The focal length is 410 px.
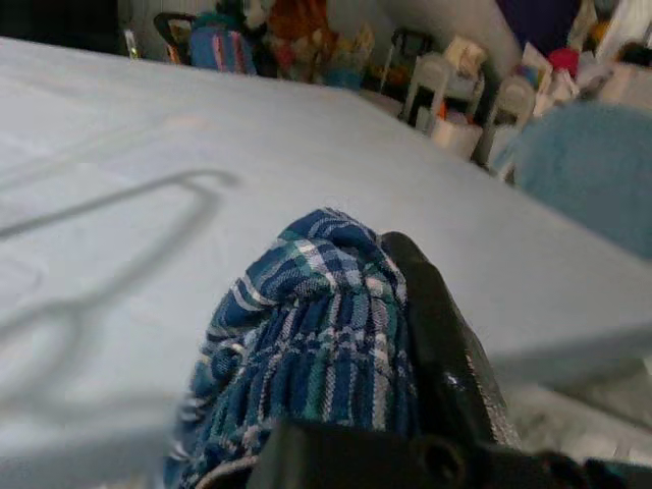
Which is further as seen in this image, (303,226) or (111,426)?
(111,426)

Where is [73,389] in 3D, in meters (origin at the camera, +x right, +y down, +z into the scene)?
(-0.102, 0.061, 0.168)

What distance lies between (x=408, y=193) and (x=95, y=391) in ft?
1.155

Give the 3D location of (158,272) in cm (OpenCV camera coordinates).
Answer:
(-9.7, 1.9, 24.2)

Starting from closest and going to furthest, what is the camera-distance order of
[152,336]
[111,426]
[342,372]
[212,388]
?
1. [342,372]
2. [212,388]
3. [111,426]
4. [152,336]

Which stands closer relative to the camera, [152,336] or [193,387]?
[193,387]

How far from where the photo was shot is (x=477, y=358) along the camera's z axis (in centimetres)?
6.7

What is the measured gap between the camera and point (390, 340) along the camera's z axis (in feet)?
0.226

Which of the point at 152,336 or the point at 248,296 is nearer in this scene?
the point at 248,296

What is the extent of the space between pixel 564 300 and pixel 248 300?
1.013 ft

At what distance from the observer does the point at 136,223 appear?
0.282 meters

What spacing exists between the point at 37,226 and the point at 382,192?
301 millimetres

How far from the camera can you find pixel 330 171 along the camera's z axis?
455mm

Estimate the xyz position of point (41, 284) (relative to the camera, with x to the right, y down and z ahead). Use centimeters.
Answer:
(-14.7, 2.3, 21.5)

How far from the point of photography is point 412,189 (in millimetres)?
459

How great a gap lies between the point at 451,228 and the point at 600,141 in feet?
2.153

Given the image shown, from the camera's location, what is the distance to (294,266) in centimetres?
8.2

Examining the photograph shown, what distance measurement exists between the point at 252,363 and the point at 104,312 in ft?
0.547

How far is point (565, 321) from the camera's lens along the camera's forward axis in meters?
0.290

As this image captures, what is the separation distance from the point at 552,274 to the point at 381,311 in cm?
33.3

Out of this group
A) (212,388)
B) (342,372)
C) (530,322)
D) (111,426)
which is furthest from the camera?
(530,322)

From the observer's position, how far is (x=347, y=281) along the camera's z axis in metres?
0.077

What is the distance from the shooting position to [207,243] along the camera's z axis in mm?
278
